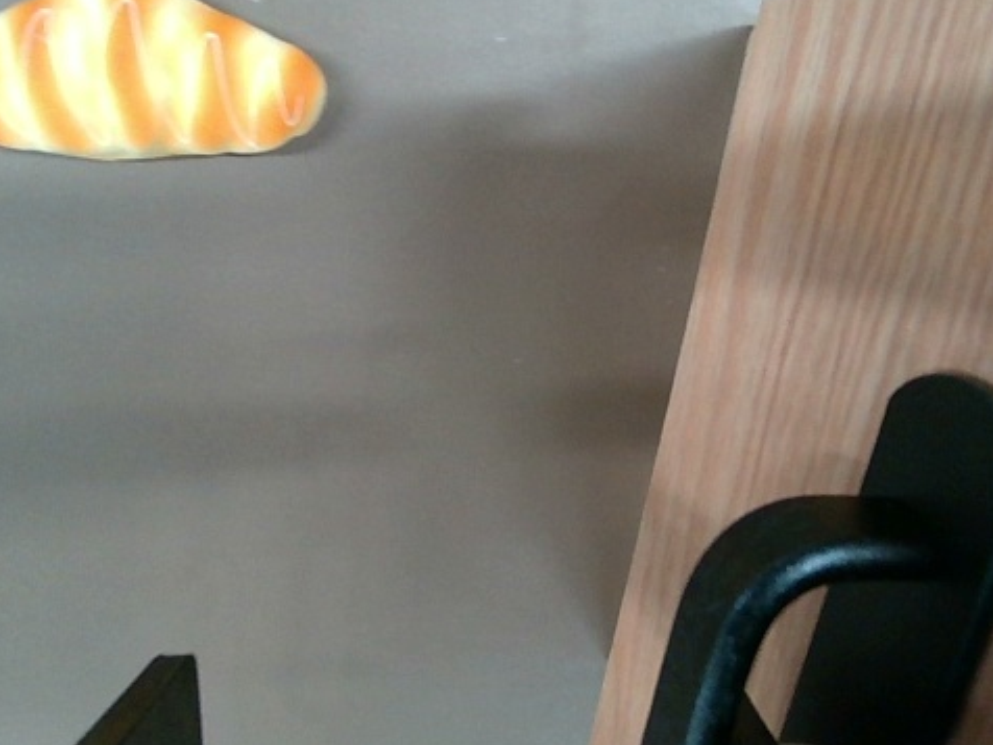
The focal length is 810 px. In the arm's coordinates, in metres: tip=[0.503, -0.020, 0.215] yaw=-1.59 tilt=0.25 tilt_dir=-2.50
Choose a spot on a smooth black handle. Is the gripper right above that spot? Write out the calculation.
Smooth black handle: pixel (718, 597)
Where the gripper would land: (386, 316)
Offset right in the picture ≈ 0.046 m
Offset up in the picture ≈ 0.022 m (as if seen from straight overhead; perspective puts the point's pixel below the landing spot)
Picture right, in the arm's axes = (cos(yaw), sin(yaw)) = (cos(-1.59), sin(-1.59)) = (-0.019, -1.000)
Picture up, in the arm's axes = (-sin(yaw), cos(yaw)) = (1.000, -0.019)
Move = offset right × picture right + offset up × picture up = 0.046 × (-0.019, -1.000) + 0.022 × (1.000, -0.019) = (0.021, -0.046) m
Goal = tip + move = (0.503, -0.020) + (0.021, -0.046) = (0.524, -0.066) m
Distance to move = √(0.021² + (-0.046)²) = 0.051 m
Lined up (within 0.02 m)? 0.051 ≥ 0.02, so no
